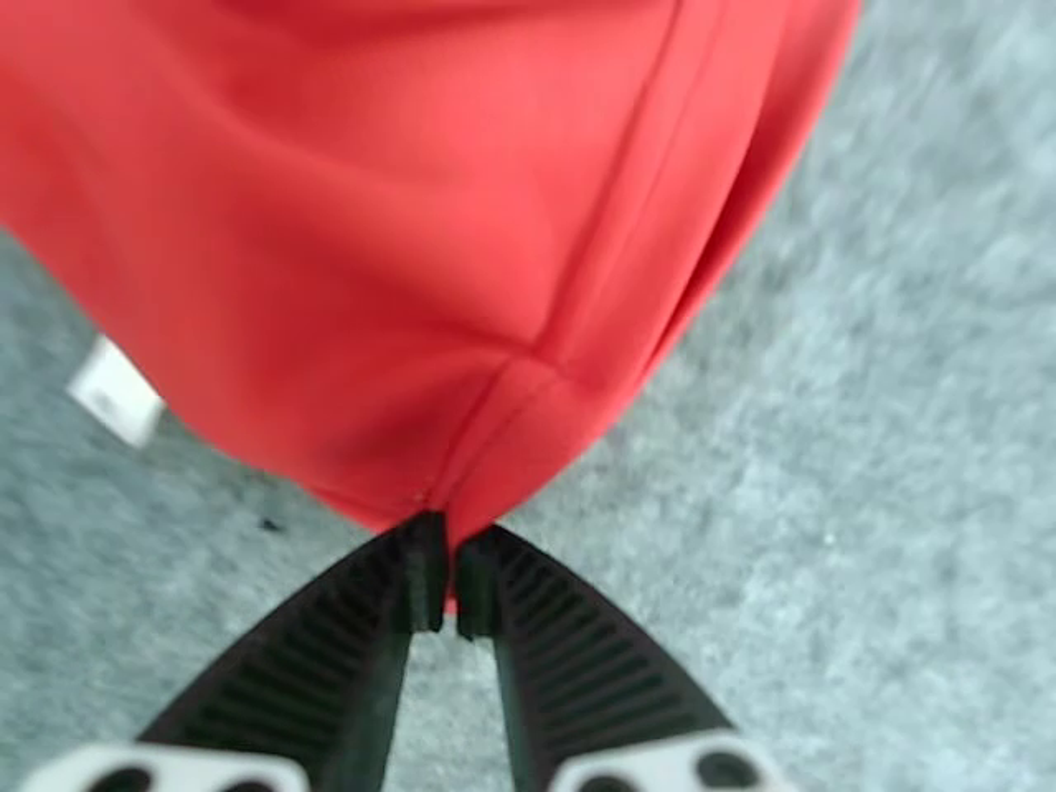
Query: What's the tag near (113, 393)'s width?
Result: Measured across, the tag near (113, 393) comes to 0.7 in.
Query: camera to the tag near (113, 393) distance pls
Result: The distance from the camera to the tag near (113, 393) is 5.3 in.
